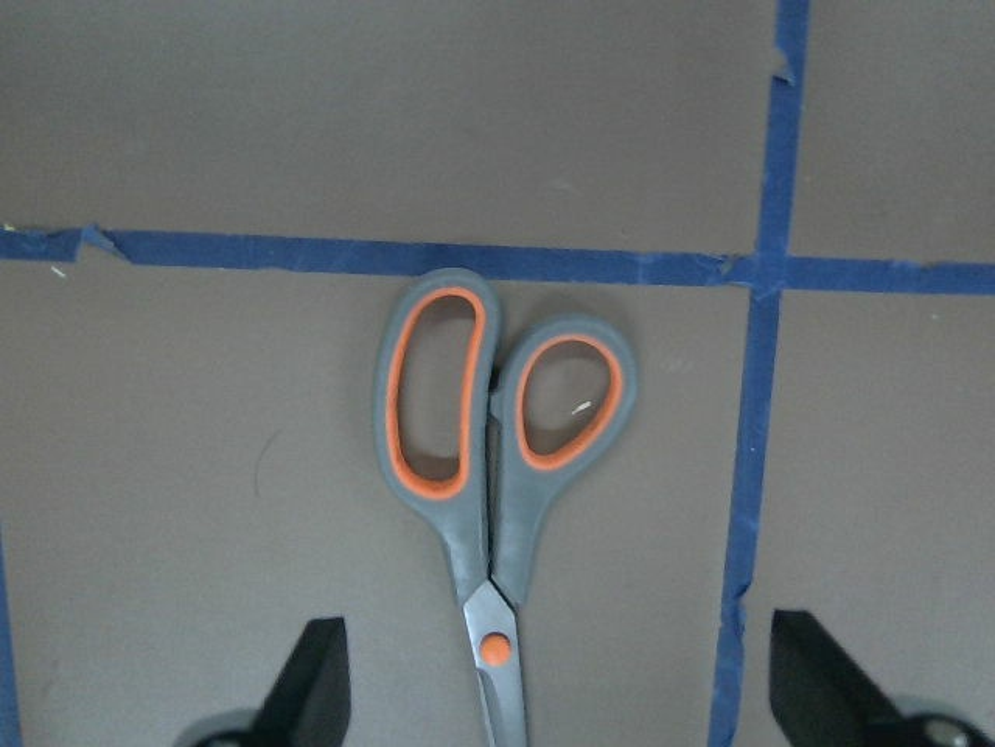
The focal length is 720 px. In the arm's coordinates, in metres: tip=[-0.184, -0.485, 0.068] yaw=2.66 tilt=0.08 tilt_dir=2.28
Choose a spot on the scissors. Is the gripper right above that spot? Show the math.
Scissors: at (492, 568)
Spot straight below the gripper: (524, 529)
Error right in the image ≈ -0.010 m
Error up in the image ≈ -0.015 m
Image right, in the arm's axes = (cos(yaw), sin(yaw)) = (cos(2.66), sin(2.66)) = (-0.886, 0.463)
Image up, in the arm's axes = (-sin(yaw), cos(yaw)) = (-0.463, -0.886)
Move = error right * image right + error up * image up = -0.010 * (-0.886, 0.463) + (-0.015) * (-0.463, -0.886) = (0.016, 0.009) m
Goal = tip + move = (-0.184, -0.485) + (0.016, 0.009) = (-0.168, -0.476) m
Distance to move = sqrt(0.016^2 + 0.009^2) = 0.018 m
Lined up (within 0.02 m)? 0.018 < 0.02, so yes
